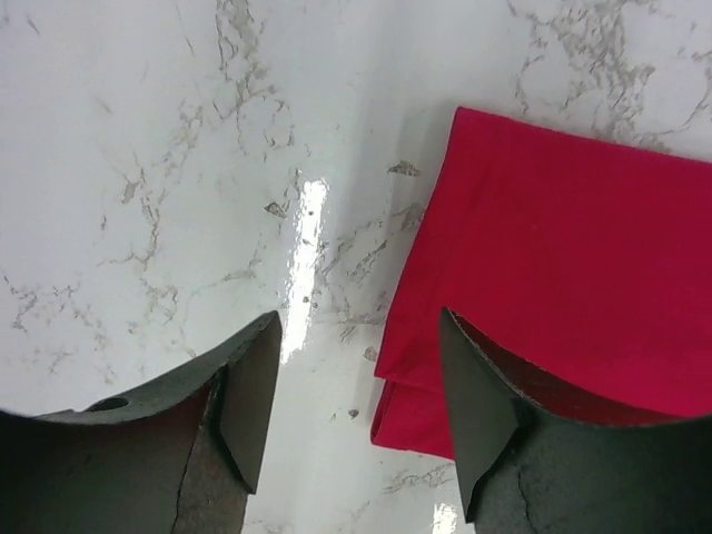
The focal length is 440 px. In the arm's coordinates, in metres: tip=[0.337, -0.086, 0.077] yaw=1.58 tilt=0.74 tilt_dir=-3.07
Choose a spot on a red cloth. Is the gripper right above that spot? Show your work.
Red cloth: pixel (567, 244)
Where the gripper would land: (366, 289)
Error right in the image ≈ 0.091 m
Error up in the image ≈ 0.021 m
Image right, in the arm's axes = (cos(yaw), sin(yaw)) = (cos(1.58), sin(1.58)) = (-0.009, 1.000)
Image up, in the arm's axes = (-sin(yaw), cos(yaw)) = (-1.000, -0.009)
Move = error right · image right + error up · image up = 0.091 · (-0.009, 1.000) + 0.021 · (-1.000, -0.009) = (-0.022, 0.091) m
New position = tip + move = (0.337, -0.086) + (-0.022, 0.091) = (0.315, 0.005) m
Length of the move = √((-0.022)² + 0.091²) = 0.094 m
Lined up (within 0.02 m)? 0.094 ≥ 0.02, so no
